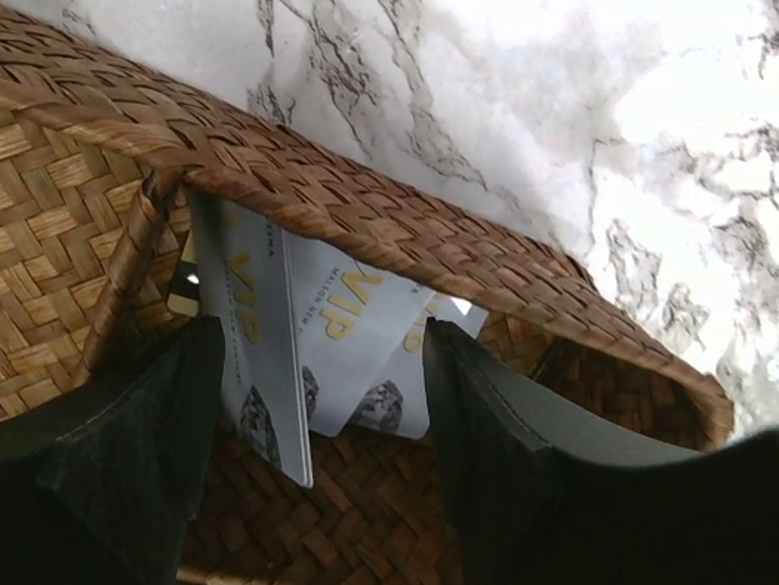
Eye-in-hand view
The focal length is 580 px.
The picture puts the credit cards seen at <344, 328> at a depth of 19 cm.
Relative to the end effector, the woven tray seen at <3, 194> falls on the left.
